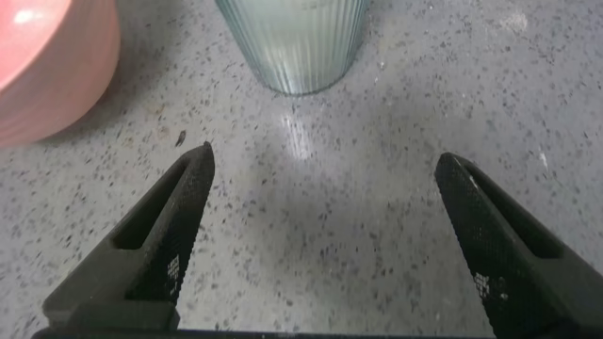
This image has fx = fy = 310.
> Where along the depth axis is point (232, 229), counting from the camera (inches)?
6.8 in
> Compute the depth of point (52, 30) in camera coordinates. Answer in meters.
0.128 m
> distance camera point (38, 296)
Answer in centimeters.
17.0 cm
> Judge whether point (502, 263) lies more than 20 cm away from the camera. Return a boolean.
false
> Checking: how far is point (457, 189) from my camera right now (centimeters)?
10.6 cm
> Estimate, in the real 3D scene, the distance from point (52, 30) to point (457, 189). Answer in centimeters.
17.5 cm
